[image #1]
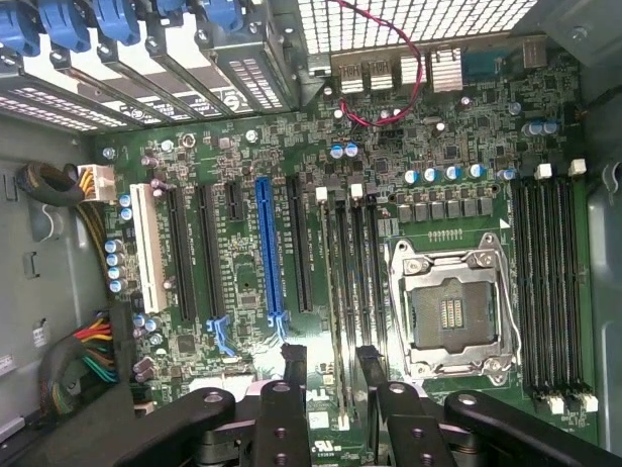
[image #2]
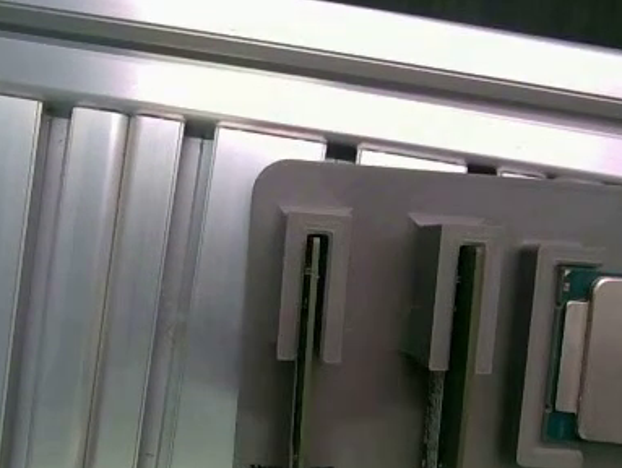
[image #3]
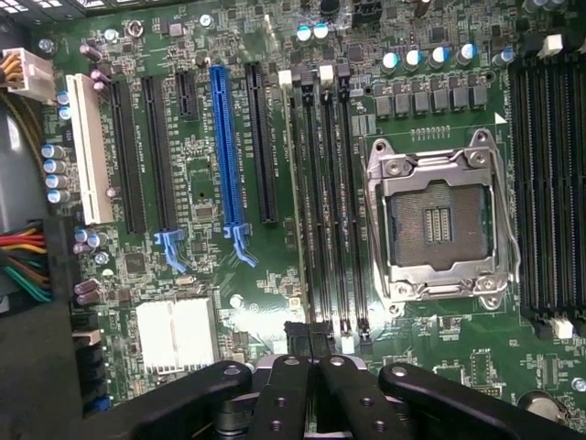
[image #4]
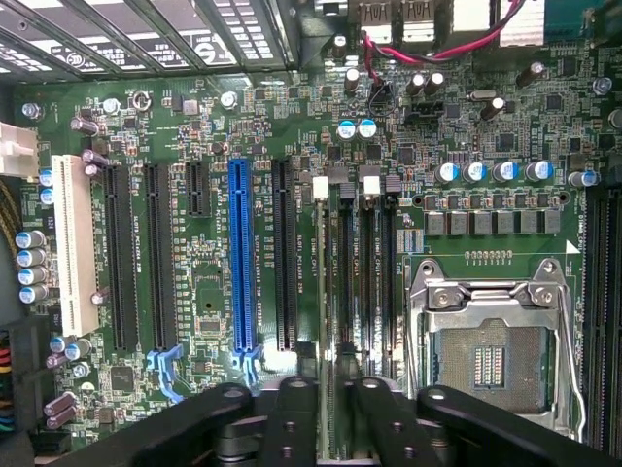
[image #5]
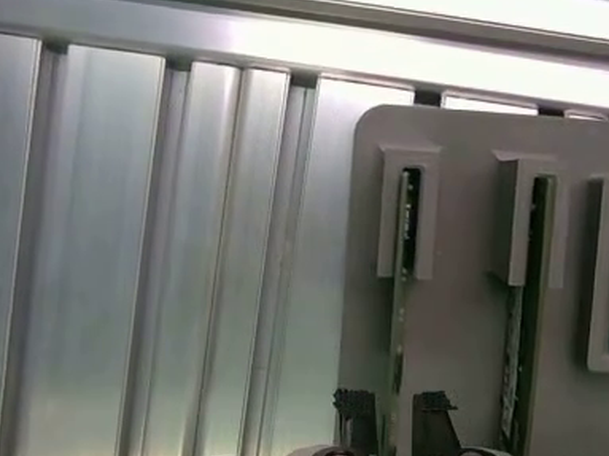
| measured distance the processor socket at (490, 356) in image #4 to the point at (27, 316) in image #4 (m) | 0.232 |
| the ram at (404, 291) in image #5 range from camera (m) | 0.189 |
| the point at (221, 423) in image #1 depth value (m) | 0.092 |
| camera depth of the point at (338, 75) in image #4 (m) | 0.179 |
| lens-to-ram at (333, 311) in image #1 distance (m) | 0.266 |
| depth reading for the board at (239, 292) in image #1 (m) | 0.273 |
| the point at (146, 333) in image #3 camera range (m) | 0.215 |
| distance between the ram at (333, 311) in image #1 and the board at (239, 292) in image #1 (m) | 0.066 |
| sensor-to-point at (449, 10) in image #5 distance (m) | 0.192 |
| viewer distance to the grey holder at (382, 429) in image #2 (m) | 0.172 |
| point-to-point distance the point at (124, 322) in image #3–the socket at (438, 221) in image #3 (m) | 0.201 |
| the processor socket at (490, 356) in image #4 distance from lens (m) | 0.180 |
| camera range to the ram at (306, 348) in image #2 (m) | 0.152 |
